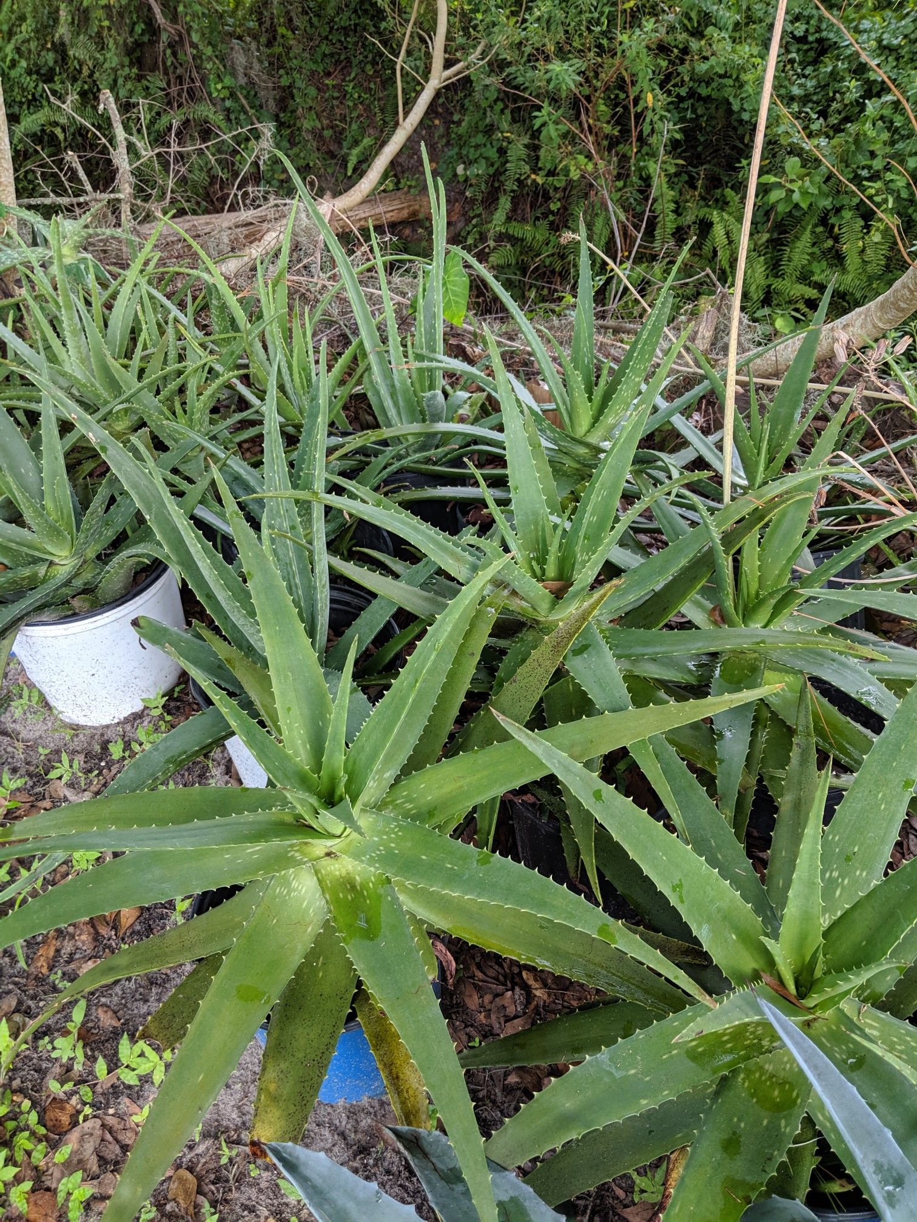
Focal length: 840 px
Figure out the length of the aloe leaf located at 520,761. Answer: 0.40m
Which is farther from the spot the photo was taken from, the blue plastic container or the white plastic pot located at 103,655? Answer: the white plastic pot
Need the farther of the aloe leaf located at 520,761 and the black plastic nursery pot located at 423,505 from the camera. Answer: the black plastic nursery pot
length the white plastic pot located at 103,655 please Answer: 0.30m
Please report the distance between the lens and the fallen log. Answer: 2.88m
